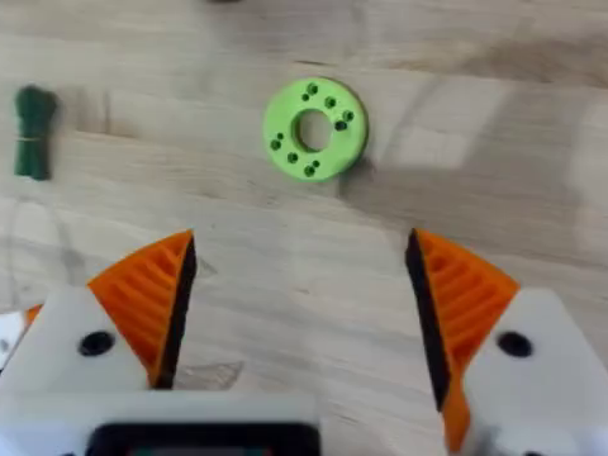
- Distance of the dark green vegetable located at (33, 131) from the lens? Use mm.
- 484 mm
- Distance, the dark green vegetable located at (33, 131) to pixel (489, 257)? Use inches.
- 18.6 in
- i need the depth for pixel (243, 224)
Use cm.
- 45.5 cm
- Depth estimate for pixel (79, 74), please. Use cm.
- 47.5 cm
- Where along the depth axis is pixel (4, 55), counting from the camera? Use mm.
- 497 mm
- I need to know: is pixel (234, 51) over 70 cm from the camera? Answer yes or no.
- no
